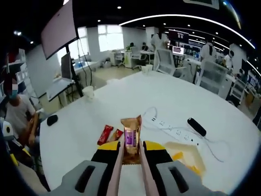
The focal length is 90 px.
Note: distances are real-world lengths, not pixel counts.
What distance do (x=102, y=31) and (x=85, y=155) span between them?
17.676ft

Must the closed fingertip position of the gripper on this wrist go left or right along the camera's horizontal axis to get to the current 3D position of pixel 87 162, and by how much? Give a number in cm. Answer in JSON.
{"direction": "left", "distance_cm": 4.7}

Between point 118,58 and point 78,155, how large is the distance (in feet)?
14.785

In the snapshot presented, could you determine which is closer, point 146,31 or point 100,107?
point 100,107

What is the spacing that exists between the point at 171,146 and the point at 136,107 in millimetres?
262

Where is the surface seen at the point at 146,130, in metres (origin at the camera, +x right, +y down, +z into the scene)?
(0.060, 0.117, 0.333)

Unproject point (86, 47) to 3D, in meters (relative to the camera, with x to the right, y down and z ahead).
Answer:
(-2.331, -2.768, 3.389)

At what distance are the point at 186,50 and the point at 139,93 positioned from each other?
6017mm

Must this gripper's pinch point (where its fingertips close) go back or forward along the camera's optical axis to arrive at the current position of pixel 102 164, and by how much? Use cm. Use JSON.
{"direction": "back", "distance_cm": 7.5}

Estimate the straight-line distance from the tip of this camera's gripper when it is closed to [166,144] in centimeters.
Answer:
18.0

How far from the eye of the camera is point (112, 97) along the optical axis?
1.771 ft

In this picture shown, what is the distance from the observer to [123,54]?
373.6cm

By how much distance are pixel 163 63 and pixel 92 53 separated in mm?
3938

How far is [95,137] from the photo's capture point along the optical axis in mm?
314

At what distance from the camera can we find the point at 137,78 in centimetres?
75.2

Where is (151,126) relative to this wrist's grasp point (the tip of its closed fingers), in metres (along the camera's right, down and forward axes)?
(0.071, 0.050, 0.219)

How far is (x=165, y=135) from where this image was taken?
12.00 inches

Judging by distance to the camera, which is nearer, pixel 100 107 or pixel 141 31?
pixel 100 107

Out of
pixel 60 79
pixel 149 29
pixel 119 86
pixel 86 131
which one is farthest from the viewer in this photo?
pixel 149 29

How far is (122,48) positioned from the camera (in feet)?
15.323

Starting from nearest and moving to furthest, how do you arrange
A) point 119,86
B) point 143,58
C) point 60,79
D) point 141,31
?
1. point 119,86
2. point 60,79
3. point 143,58
4. point 141,31

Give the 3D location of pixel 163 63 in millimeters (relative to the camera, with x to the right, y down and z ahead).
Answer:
(614, -752, 1514)

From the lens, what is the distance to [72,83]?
0.553 metres

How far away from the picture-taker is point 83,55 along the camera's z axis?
3496 millimetres

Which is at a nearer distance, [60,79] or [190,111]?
[190,111]

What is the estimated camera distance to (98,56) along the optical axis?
4.057 metres

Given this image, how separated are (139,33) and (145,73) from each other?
590.4 centimetres
